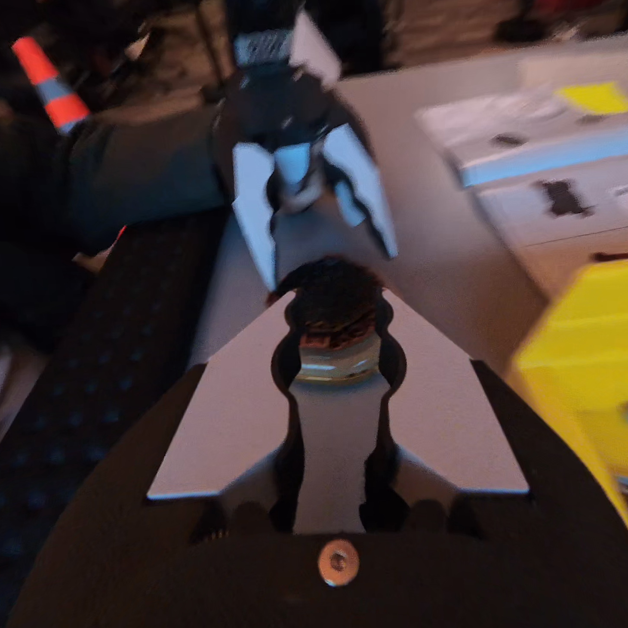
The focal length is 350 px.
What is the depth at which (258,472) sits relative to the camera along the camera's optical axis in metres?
0.067

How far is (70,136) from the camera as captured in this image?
1.150 ft

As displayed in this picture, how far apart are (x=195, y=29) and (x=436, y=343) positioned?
5.052 m

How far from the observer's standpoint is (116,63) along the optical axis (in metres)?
2.966

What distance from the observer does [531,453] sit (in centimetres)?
6.5

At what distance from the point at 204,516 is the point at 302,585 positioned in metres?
0.022

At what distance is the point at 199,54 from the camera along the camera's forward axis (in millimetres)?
3405

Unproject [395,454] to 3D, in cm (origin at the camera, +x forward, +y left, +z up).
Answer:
(6.9, -1.7, -2.9)

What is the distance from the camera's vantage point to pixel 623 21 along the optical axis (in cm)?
219.2

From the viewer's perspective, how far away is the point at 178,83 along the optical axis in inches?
118.42

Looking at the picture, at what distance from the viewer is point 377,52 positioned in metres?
1.450

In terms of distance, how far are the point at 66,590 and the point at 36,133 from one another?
414mm

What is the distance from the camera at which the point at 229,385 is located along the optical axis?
3.49 inches

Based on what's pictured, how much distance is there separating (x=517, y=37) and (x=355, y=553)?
3423 millimetres

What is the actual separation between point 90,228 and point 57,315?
0.293ft

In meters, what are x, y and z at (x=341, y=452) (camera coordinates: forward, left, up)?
(0.195, -0.017, -0.079)

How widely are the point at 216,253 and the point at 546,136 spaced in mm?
355

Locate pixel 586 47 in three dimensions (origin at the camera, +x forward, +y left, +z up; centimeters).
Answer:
(48.9, -40.8, 39.5)
